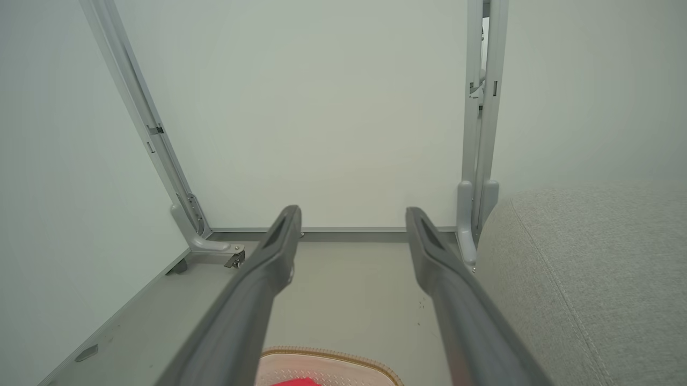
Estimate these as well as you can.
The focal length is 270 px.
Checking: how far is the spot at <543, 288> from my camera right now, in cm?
About 30.6 cm
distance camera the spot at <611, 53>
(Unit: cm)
About 54.5 cm
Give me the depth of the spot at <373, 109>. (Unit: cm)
About 72.0 cm
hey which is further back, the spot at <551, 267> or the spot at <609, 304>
The spot at <551, 267>
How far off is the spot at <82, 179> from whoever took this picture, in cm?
About 63.4 cm
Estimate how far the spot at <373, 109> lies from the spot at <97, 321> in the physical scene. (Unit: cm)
About 91.8 cm
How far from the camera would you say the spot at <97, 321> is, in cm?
About 65.2 cm
